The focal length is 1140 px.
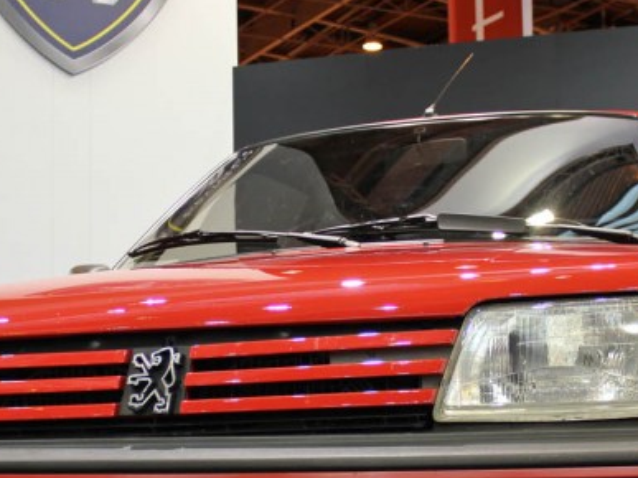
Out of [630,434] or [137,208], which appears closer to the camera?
[630,434]

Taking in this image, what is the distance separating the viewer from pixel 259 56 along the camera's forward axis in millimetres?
19256

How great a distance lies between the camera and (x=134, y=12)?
5.35 m

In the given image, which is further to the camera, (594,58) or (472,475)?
(594,58)

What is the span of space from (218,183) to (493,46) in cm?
321

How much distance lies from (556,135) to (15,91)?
3.28m

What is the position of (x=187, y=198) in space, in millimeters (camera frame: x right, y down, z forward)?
(-315, -95, 2717)

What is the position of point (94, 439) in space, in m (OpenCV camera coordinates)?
(-0.30, 0.27, 1.49)

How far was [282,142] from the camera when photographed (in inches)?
108

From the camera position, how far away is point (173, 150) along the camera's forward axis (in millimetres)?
5440

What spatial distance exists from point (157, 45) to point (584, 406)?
434 cm

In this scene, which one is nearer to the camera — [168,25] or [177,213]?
[177,213]

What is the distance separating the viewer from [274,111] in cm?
576

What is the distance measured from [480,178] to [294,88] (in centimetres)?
367

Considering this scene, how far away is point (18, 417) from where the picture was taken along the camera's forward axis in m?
1.55

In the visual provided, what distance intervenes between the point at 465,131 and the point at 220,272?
95 centimetres

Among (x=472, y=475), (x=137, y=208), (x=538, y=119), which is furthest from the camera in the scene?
(x=137, y=208)

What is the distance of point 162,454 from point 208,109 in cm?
428

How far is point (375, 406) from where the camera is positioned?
1397mm

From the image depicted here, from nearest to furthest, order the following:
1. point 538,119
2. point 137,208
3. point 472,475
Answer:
1. point 472,475
2. point 538,119
3. point 137,208

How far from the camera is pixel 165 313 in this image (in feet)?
4.97

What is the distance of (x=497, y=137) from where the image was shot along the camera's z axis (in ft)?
7.90

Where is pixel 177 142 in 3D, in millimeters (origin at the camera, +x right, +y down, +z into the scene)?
(-678, -457, 5458)
